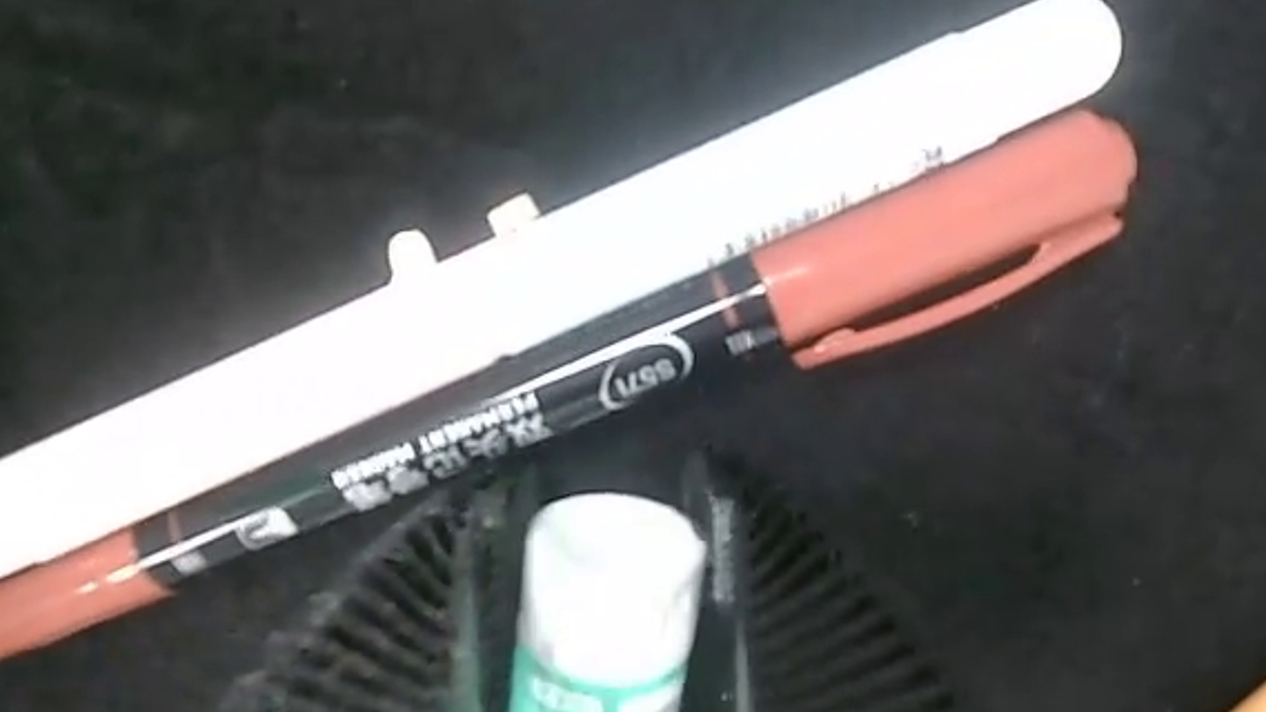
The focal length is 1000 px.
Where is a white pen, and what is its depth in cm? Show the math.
Position in the image: (966, 90)
Edge pixels: (502, 219), (554, 335)
Span in pixels = √((554 − 502)² + (335 − 219)²) = 127 px
Actual span ≈ 1.4 cm
Depth = focal length × actual span ÷ span in pixels = 1000 × 1.4 ÷ 127 = 11.0 cm
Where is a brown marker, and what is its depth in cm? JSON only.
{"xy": [1029, 205], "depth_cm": 10.8}
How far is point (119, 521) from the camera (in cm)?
11.8
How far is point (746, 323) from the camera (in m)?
0.112
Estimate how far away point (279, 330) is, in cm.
11.7
